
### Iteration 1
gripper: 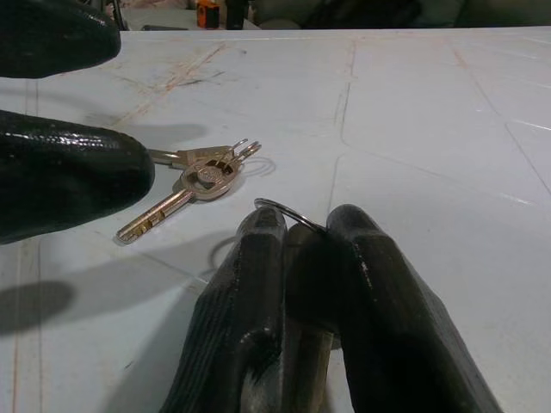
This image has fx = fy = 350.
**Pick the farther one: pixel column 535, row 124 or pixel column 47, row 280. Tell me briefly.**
Farther: pixel column 535, row 124

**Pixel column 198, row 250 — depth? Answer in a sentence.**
That's 12.7 centimeters.

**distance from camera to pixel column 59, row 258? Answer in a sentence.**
The camera is 11.8 centimeters from pixel column 59, row 258.

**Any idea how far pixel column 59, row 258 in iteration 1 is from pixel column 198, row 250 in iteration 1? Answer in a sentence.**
It comes to 4.6 centimeters.

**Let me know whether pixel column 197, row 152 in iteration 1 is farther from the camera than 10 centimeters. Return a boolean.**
True


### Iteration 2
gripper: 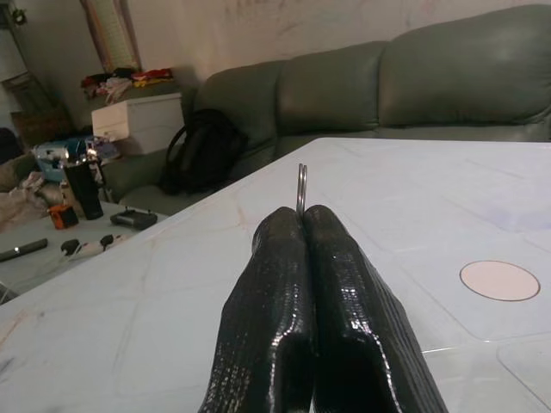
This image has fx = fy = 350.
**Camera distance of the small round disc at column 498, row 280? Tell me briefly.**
24.1 centimeters.

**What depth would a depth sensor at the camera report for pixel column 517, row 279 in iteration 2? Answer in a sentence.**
It's roughly 23.9 centimeters from the lens.

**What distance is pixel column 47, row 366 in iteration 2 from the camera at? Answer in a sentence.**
Its depth is about 23.5 centimeters.

